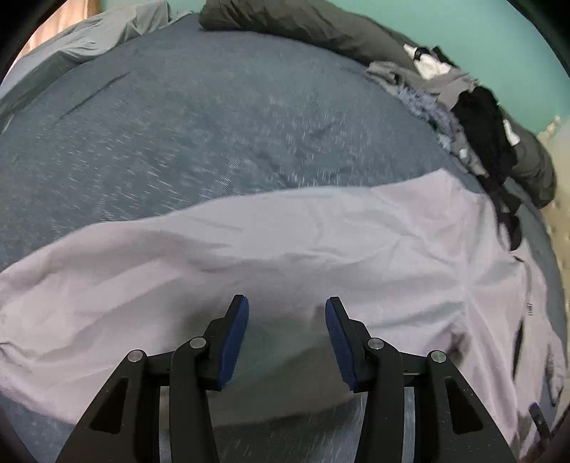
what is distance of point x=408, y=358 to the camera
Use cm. 7.2 cm
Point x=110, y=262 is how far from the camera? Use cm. 11.2 cm
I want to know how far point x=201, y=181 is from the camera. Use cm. 15.8 cm
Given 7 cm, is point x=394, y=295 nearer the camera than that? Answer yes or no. No
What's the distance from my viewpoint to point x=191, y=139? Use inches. 6.9 in
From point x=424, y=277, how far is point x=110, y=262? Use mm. 238 mm
